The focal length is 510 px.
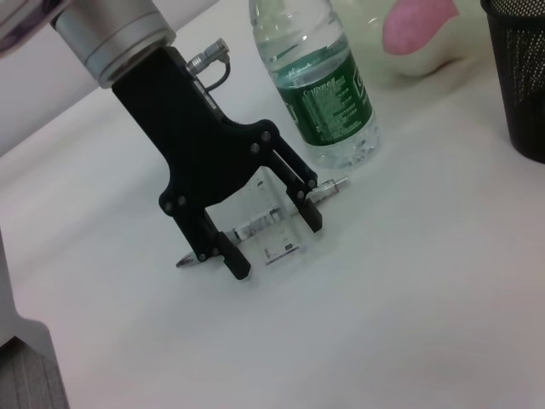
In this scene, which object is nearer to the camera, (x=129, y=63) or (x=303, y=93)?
(x=129, y=63)

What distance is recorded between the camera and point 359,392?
27.2 centimetres

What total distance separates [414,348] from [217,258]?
17.2 cm

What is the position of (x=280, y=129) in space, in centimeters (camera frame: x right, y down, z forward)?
(0.2, -7.3, 49.0)

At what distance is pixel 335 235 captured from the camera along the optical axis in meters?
0.36

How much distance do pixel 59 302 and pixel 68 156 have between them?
0.886ft

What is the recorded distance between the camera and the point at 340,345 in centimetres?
29.6

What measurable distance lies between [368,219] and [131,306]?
193 millimetres

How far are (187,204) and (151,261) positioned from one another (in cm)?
12.6

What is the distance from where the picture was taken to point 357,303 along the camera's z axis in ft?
1.02

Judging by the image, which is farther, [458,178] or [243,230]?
[243,230]

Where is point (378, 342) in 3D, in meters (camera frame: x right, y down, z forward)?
(0.056, 0.076, 0.287)

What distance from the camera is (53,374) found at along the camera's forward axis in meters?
1.57

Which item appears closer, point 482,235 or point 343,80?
point 482,235

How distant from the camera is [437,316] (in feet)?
0.93

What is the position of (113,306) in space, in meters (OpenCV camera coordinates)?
(-0.130, 0.079, 0.409)

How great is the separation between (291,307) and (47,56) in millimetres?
629

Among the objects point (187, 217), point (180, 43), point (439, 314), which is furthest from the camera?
point (180, 43)

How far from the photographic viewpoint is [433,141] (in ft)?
1.26

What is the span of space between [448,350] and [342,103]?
18.1cm

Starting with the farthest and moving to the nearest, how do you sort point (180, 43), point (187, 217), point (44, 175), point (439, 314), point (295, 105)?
point (180, 43)
point (44, 175)
point (295, 105)
point (187, 217)
point (439, 314)

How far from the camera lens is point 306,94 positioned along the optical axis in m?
0.36

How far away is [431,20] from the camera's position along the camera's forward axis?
412mm
